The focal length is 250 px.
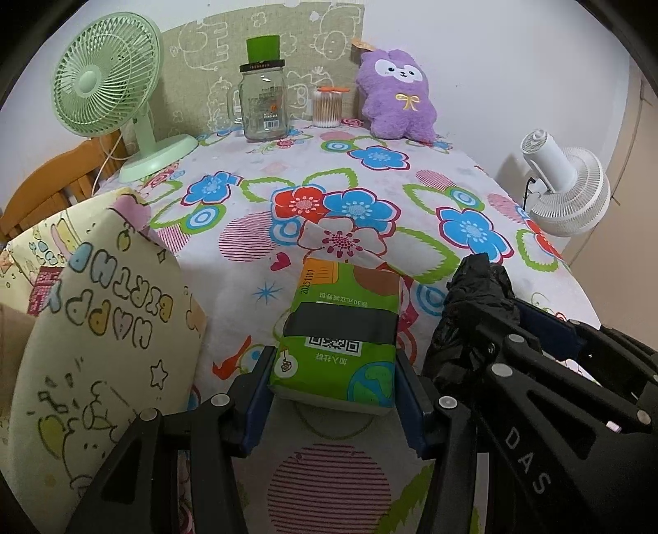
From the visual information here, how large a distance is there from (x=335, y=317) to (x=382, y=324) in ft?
0.071

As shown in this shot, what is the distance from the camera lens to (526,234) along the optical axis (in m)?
0.218

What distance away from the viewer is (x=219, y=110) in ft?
1.327

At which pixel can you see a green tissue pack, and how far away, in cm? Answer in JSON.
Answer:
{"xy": [341, 337], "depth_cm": 10.7}

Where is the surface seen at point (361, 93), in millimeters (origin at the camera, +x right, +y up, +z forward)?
(56, 365, 370)

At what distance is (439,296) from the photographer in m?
0.163

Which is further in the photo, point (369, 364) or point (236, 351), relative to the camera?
point (236, 351)

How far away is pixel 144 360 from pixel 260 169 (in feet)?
0.899

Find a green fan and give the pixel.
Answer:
[107, 81]

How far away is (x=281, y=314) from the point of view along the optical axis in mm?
154

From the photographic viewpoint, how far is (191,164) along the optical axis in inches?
12.57

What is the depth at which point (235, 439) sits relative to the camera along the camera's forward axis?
63 mm

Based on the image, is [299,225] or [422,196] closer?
[299,225]

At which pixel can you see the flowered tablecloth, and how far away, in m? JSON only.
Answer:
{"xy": [370, 184], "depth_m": 0.255}

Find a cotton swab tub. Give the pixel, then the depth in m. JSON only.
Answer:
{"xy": [328, 106], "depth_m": 0.374}

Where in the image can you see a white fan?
(568,184)

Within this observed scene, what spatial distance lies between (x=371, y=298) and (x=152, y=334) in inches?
4.00

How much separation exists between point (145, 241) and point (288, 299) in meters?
0.096

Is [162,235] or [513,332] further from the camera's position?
[162,235]

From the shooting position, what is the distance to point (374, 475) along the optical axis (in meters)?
0.096

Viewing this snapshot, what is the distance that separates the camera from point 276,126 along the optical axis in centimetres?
34.0

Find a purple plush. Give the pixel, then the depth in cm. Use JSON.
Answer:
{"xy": [397, 98], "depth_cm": 32.5}

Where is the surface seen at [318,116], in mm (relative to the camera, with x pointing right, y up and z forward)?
(-25, 319, 396)
